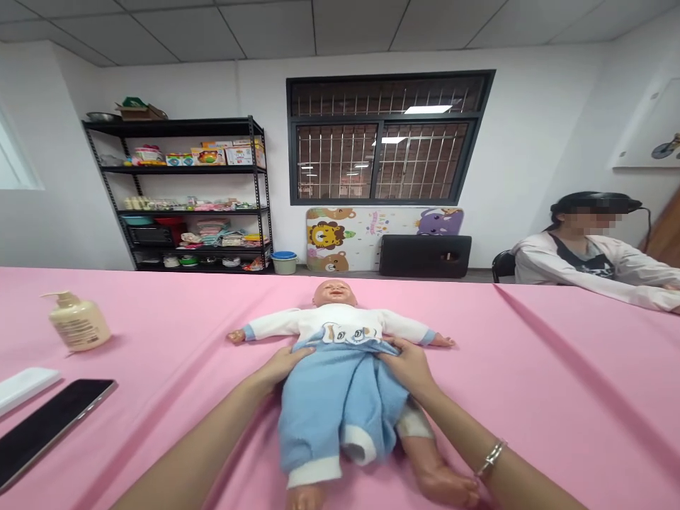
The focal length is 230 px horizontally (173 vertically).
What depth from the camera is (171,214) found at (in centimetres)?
208.3

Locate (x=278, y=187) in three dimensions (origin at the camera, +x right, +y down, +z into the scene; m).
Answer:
(-0.601, -0.866, 2.121)

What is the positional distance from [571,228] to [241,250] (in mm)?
2332

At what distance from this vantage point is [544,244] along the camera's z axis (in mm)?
1224

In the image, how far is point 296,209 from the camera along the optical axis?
224.7 cm

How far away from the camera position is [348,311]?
0.52 m

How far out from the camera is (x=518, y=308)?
29.16 inches

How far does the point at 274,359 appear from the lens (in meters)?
0.37

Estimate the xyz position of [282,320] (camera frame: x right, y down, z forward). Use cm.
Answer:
(-13.4, 20.0, 50.8)

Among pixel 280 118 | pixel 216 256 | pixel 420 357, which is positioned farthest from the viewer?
pixel 216 256

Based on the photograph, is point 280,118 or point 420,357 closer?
point 420,357

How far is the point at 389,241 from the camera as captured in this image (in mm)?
2571

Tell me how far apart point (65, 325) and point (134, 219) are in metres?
2.44

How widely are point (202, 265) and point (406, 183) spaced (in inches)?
102.62

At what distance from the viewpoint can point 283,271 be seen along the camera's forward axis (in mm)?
2354

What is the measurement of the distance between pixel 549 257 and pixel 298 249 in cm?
183.7

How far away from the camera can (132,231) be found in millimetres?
2134

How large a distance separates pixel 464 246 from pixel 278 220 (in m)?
2.05

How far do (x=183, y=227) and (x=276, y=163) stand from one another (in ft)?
4.45

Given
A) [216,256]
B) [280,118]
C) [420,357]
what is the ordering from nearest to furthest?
1. [420,357]
2. [280,118]
3. [216,256]

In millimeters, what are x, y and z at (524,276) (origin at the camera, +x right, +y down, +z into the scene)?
(886, 139, 1256)

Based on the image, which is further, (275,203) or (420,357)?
(275,203)
